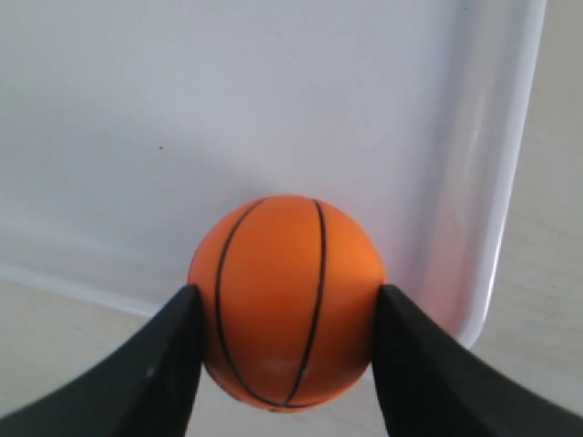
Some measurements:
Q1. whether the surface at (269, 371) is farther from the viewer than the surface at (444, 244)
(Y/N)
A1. N.

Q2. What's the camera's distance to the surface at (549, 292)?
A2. 139 millimeters.

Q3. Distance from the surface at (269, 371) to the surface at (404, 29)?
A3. 110 millimeters.

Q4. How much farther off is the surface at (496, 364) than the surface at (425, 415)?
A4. 64 millimeters.

